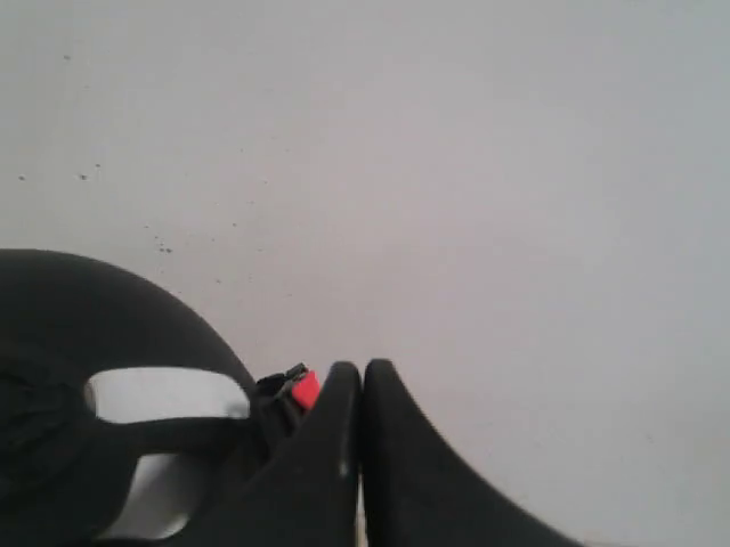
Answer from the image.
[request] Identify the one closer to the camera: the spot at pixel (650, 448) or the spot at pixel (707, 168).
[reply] the spot at pixel (707, 168)
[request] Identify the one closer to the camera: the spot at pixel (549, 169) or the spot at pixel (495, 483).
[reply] the spot at pixel (549, 169)
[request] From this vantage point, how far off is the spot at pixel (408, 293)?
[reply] 22.9 inches
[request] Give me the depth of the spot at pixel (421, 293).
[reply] 22.7 inches
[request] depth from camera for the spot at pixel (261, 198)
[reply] 23.7 inches
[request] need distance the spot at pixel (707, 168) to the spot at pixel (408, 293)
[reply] 11.3 inches
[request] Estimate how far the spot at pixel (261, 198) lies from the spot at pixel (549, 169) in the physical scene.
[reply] 11.5 inches
